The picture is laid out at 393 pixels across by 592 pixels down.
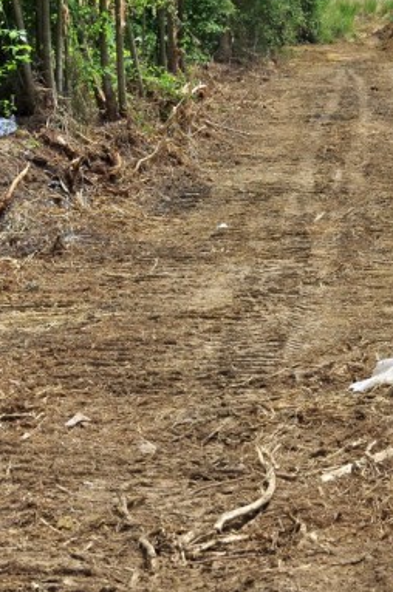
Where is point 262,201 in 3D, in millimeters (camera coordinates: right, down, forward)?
(768, -1101, 13010)

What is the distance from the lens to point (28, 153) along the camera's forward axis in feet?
40.9

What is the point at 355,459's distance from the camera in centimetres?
597

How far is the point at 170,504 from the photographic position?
5655mm

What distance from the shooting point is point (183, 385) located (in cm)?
721

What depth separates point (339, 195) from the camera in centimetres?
1318

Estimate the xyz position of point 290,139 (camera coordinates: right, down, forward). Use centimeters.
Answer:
(146, -244, 1740)

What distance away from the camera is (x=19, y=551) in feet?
17.3

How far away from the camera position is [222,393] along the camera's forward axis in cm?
705

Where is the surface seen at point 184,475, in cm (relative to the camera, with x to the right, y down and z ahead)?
(-6, 96, 597)

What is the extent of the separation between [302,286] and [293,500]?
13.1 feet

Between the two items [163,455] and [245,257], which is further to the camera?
[245,257]

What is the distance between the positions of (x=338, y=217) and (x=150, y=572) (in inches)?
297

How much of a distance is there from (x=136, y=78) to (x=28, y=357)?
32.7 feet

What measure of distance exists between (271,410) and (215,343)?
1.40 meters

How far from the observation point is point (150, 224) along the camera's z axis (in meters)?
11.9

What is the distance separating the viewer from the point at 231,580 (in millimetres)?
4920

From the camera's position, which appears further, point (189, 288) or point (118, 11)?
point (118, 11)

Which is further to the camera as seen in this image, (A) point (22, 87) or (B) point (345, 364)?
(A) point (22, 87)

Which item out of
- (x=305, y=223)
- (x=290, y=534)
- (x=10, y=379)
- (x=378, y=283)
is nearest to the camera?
(x=290, y=534)

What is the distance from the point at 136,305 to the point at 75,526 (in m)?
3.70

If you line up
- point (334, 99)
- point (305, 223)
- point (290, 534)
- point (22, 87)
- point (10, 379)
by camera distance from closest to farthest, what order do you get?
point (290, 534), point (10, 379), point (305, 223), point (22, 87), point (334, 99)

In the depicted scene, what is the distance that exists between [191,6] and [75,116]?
9671 mm
